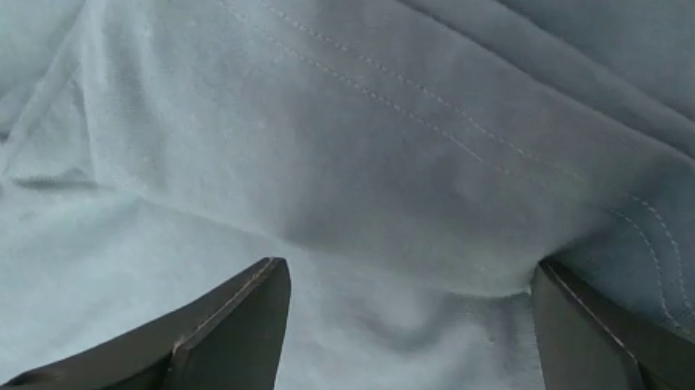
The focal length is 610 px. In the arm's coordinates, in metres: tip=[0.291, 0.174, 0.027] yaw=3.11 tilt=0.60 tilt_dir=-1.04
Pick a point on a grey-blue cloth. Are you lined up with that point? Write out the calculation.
Grey-blue cloth: pixel (413, 68)
Spot straight below the gripper: (416, 266)
Offset right in the image ≈ -0.002 m
Offset up in the image ≈ 0.050 m
Image right, in the arm's axes = (cos(yaw), sin(yaw)) = (cos(3.11), sin(3.11)) = (-1.000, 0.032)
Image up, in the arm's axes = (-sin(yaw), cos(yaw)) = (-0.032, -1.000)
Move = offset right · image right + offset up · image up = -0.002 · (-1.000, 0.032) + 0.050 · (-0.032, -1.000) = (0.000, -0.050) m
New position = tip + move = (0.291, 0.174) + (0.000, -0.050) = (0.291, 0.124) m
Length of the move = √(0.000² + (-0.050)²) = 0.050 m
Lined up (within 0.02 m)? 0.050 ≥ 0.02, so no
